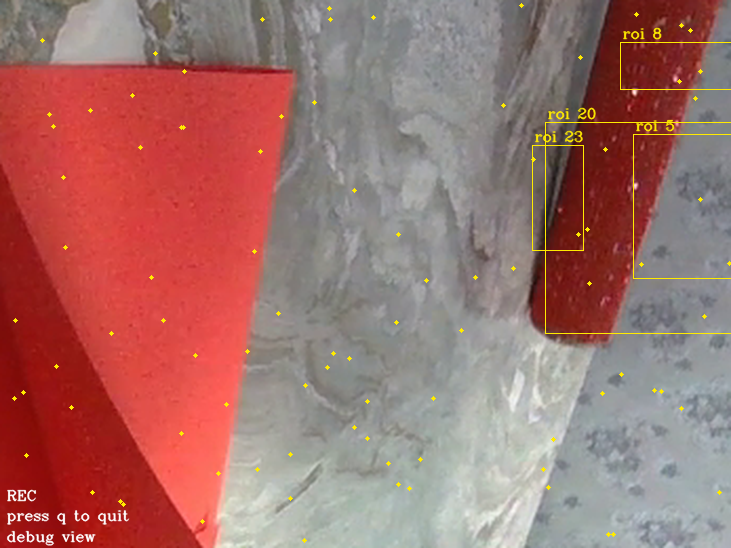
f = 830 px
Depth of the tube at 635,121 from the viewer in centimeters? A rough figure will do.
34cm
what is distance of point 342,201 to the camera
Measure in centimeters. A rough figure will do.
20cm
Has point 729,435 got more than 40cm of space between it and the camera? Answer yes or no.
Yes
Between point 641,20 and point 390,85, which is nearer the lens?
Point 390,85
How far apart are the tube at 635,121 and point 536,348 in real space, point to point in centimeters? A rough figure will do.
16cm
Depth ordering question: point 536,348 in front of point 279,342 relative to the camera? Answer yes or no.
No
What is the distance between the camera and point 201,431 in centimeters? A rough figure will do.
17cm
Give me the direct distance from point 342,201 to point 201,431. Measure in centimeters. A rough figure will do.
7cm
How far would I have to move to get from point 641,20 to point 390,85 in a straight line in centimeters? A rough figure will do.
16cm
